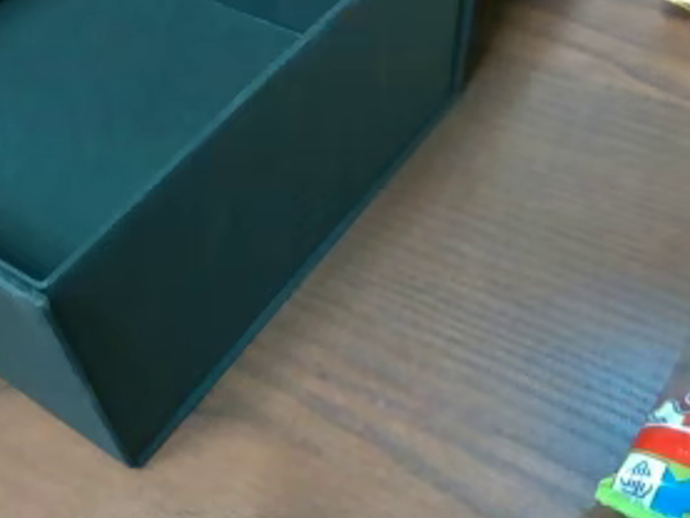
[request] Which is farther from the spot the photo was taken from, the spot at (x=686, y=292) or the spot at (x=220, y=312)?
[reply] The spot at (x=686, y=292).
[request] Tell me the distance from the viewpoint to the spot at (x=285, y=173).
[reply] 21.1 cm.
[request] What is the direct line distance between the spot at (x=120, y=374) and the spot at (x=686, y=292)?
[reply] 16.8 cm.
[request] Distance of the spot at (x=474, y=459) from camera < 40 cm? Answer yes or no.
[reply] Yes.
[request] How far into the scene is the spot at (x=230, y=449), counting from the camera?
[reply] 21.7 cm.
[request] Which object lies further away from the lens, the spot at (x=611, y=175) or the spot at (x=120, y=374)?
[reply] The spot at (x=611, y=175).
